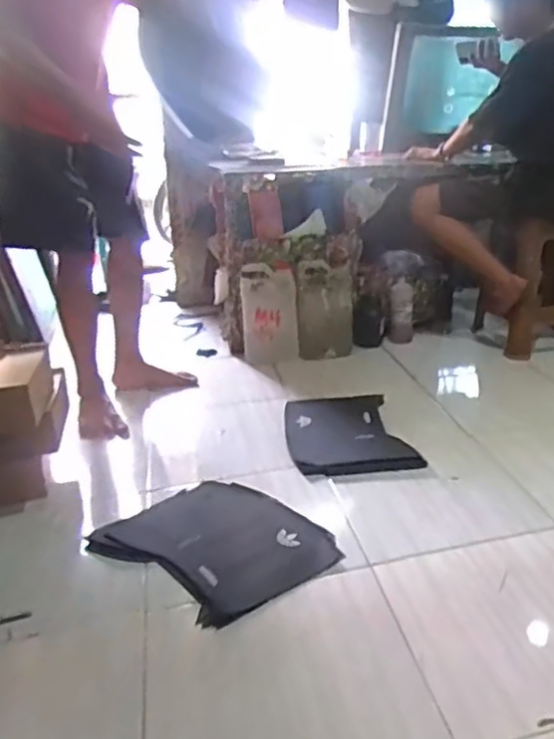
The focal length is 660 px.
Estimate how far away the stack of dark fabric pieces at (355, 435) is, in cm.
170.1
